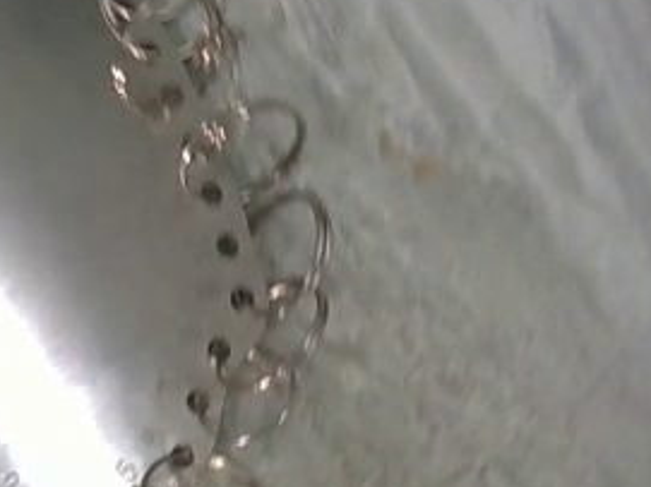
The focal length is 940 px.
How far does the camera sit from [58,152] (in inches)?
6.73

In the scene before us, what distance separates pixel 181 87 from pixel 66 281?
0.042 meters

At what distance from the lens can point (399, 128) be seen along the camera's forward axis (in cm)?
17.1

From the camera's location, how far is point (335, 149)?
0.170m

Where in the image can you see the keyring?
(118,85)

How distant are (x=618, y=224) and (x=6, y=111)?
4.40 inches

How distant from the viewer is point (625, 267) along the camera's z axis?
16.7cm

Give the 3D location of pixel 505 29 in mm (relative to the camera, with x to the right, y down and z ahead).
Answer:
(31, -38, 172)

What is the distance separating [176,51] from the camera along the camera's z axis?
17.3 cm

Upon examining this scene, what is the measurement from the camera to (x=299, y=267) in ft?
0.551

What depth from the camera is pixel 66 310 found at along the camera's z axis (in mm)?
167

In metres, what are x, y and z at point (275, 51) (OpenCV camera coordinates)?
(-0.010, -0.035, 0.173)

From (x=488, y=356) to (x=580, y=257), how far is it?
2.3cm

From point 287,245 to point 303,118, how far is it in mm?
23

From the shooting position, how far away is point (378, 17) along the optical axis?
0.173m
